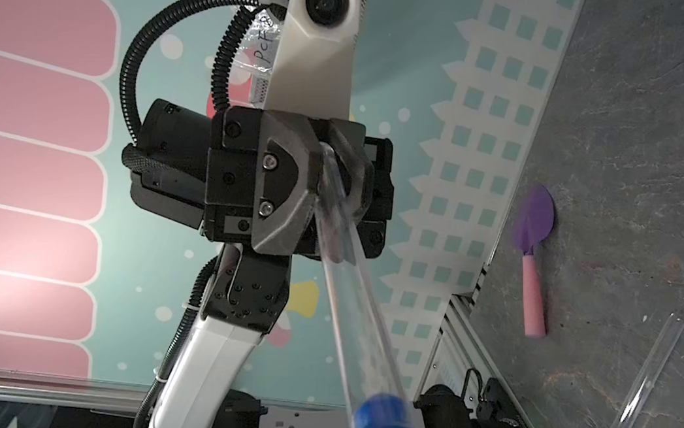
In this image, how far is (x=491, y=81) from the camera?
0.72 meters

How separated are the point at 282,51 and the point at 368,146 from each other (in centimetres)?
6.5

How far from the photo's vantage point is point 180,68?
67.4cm

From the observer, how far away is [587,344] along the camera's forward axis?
0.48 m

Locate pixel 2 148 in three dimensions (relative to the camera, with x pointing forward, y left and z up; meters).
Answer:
(0.691, 0.488, 0.086)

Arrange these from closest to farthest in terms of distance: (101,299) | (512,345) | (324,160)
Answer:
(324,160) → (512,345) → (101,299)

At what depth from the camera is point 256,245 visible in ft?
0.76

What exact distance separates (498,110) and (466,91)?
0.213ft

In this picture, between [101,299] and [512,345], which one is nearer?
[512,345]

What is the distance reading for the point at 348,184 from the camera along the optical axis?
21.3cm

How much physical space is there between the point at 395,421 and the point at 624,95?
1.810ft

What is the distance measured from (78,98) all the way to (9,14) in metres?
0.12

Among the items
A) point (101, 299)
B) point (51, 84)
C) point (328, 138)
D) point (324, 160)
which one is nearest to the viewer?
point (324, 160)

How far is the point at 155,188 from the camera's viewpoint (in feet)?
1.05

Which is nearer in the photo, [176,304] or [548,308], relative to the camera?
[548,308]

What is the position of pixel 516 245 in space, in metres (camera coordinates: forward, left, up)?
(0.661, -0.275, -0.045)

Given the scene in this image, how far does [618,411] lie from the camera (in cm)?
41.8

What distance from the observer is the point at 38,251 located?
742 millimetres

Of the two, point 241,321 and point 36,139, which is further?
point 36,139

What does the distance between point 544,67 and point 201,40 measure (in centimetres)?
54.3

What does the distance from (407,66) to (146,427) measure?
570 mm

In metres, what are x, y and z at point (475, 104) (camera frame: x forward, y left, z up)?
(0.728, -0.228, 0.171)

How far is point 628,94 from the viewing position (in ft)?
1.62
